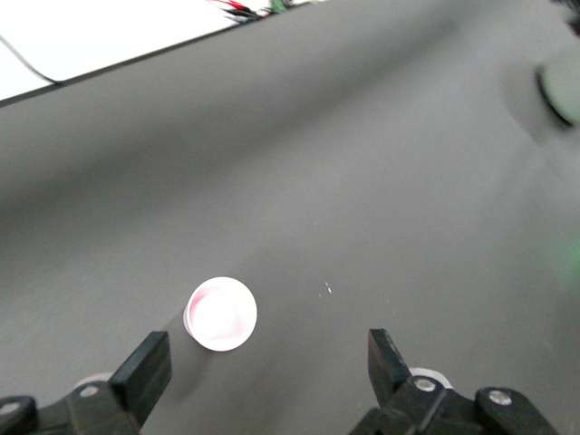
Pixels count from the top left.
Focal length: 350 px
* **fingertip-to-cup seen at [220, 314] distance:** 10.8 inches
